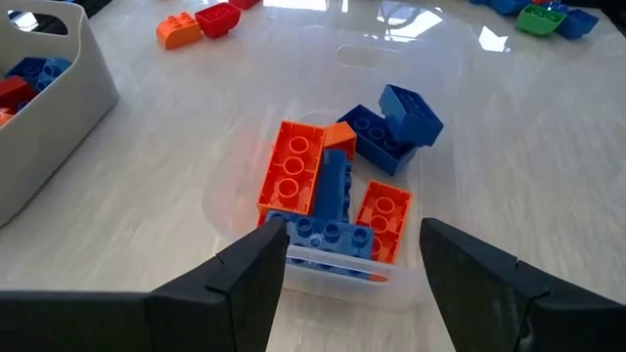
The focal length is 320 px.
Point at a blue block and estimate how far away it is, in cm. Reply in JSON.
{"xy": [387, 153], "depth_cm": 25.1}
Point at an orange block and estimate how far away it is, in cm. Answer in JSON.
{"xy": [179, 33], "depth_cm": 37.6}
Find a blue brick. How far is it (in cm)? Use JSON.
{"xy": [334, 236], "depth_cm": 17.4}
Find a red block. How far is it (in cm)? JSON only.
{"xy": [218, 18], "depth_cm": 38.7}
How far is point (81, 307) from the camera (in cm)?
3.6
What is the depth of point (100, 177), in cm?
26.2
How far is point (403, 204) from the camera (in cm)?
22.2
